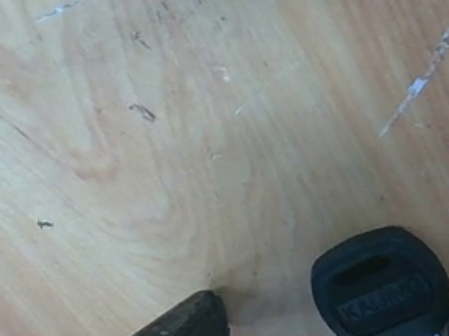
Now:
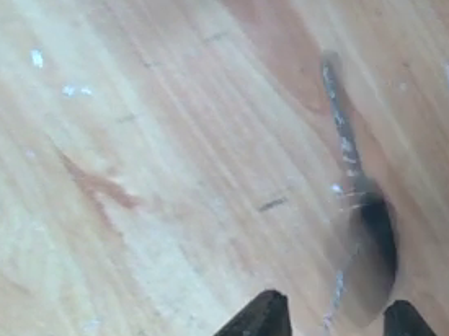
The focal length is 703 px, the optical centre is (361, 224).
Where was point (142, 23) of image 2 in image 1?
out of view
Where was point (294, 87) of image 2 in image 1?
out of view
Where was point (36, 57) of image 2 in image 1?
out of view
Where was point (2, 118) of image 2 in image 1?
out of view
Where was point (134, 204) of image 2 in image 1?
out of view
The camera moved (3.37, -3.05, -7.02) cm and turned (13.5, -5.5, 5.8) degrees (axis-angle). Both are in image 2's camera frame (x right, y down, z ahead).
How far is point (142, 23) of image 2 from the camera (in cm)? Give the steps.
Match in image 1: out of view, so can't triangulate
Depth by eye ≈ 17.3 cm
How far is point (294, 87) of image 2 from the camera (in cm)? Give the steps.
Match in image 1: out of view, so can't triangulate
Depth by eye ≈ 17.5 cm
